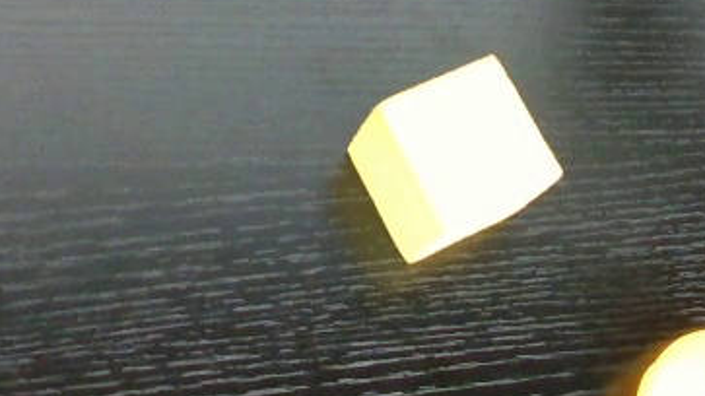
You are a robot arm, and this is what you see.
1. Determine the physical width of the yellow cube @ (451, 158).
0.048 m
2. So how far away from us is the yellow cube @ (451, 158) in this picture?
0.295 m
